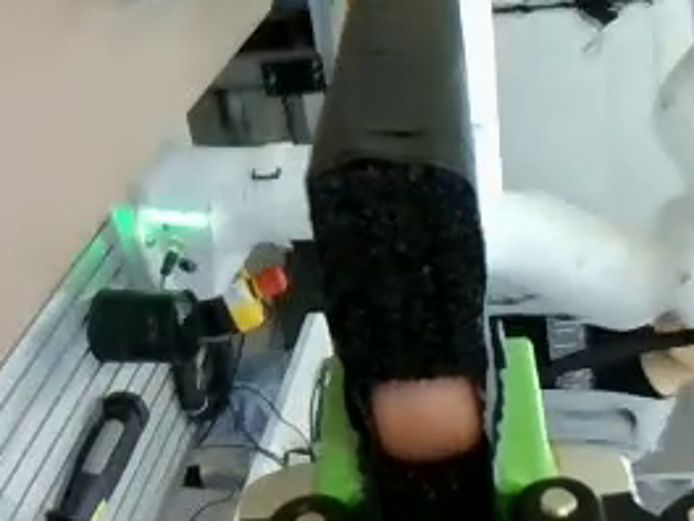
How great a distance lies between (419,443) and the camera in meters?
0.109

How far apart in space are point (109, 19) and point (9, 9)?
14.5cm

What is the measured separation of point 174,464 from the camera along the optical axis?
1170 millimetres

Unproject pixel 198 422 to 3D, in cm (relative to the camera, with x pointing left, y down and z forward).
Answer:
(20.1, 21.9, 125.8)

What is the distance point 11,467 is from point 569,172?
3.876 m

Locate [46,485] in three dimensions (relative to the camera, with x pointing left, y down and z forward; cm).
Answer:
(29.6, 22.4, 88.9)

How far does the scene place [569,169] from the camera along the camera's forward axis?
4409mm

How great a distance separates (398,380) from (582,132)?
4.361 meters

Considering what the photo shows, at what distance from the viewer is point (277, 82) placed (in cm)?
229.4

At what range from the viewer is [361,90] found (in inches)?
4.14

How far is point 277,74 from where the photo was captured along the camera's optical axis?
2291 millimetres

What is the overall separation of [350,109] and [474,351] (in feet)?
0.097

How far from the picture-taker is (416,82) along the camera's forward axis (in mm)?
106

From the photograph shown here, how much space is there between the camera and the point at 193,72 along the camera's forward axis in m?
0.908

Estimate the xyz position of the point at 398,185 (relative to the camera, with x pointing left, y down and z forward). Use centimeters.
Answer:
(-0.5, -0.7, 9.3)

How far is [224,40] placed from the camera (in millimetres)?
989
